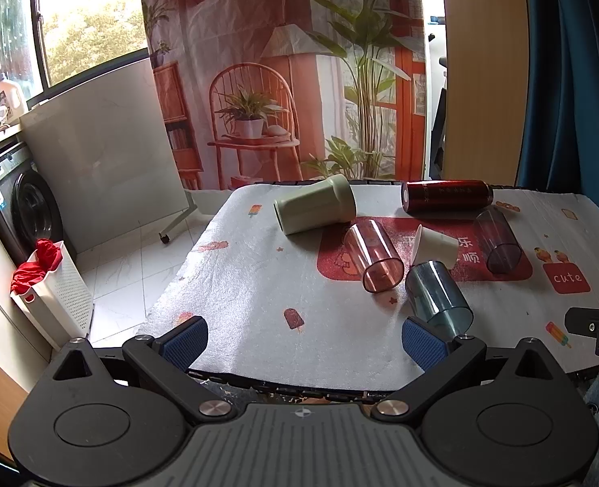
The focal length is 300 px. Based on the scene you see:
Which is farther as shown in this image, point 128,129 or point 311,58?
point 128,129

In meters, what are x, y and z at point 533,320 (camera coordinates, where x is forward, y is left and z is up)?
(0.327, -0.335, -0.109)

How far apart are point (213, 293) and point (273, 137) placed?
3.003 ft

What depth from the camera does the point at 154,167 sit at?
161.2 centimetres

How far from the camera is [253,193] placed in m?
0.720

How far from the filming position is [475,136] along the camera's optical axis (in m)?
0.811

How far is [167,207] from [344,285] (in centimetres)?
163.1

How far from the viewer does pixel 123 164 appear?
151.6cm

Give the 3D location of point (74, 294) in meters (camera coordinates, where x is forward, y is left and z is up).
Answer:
(1.009, 0.957, -0.211)

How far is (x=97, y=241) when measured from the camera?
1.647 meters

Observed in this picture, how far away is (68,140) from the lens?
4.167ft

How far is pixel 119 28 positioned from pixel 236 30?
993mm

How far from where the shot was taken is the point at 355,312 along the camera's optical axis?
39.9cm

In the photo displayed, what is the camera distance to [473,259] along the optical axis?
44.7 cm

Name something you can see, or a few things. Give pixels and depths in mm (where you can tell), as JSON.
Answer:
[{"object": "clear pink cup", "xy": [373, 256]}, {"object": "washing machine", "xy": [25, 212]}, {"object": "red flask", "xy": [445, 198], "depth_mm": 539}, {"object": "clear blue cup", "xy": [437, 297]}, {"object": "white laundry basket", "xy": [53, 292], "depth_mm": 857}, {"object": "small white cup", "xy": [434, 246], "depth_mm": 413}]

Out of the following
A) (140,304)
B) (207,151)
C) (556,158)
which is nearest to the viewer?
(556,158)

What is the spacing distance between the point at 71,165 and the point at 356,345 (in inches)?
70.93

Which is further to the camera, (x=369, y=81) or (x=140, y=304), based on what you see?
(x=140, y=304)
